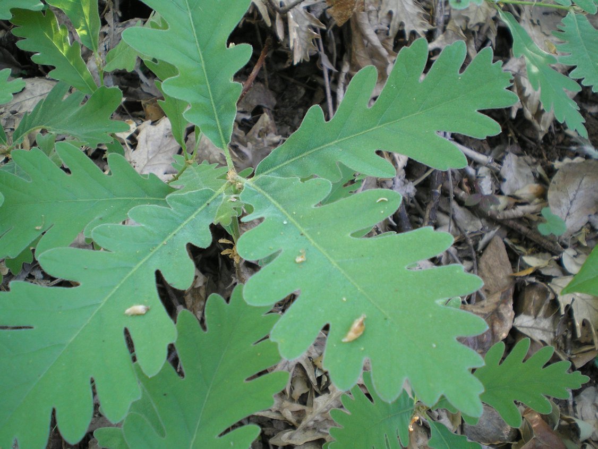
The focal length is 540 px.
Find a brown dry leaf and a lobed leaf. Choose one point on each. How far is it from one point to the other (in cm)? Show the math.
Brown dry leaf: pixel (369, 50), depth ≈ 37.5 cm
Lobed leaf: pixel (398, 117), depth ≈ 24.6 cm
Offset in the image plane ≈ 7.2 cm
Depth offset = 37.5 - 24.6 = 12.9 cm
Distance = sqrt(offset in the image plane^2 + depth offset^2) = sqrt(7.2^2 + 12.9^2) = 14.8 cm
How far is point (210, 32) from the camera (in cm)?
24.0
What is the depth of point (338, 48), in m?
0.39
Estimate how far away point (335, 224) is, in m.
0.22
